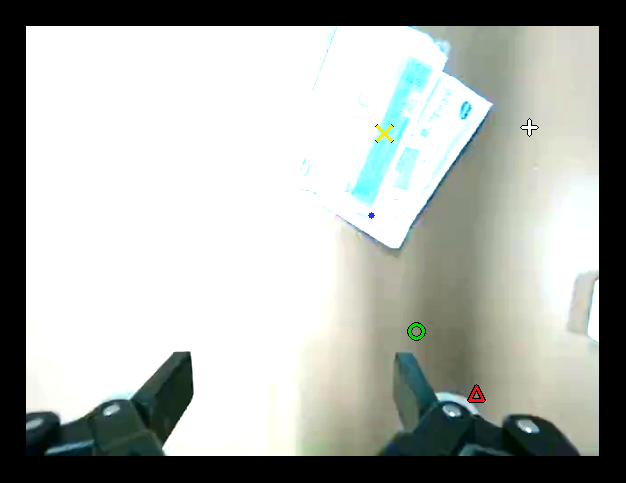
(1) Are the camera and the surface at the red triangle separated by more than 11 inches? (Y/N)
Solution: Y
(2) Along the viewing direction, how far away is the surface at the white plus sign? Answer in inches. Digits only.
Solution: 19.8
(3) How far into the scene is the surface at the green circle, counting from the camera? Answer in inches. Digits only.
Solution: 22.5
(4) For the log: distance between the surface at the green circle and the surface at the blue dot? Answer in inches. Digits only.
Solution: 8.5
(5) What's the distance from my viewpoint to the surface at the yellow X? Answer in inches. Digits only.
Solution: 18.7
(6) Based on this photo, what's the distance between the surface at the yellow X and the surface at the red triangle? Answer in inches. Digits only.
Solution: 18.7
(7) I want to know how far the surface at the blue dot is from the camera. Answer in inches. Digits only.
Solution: 19.9
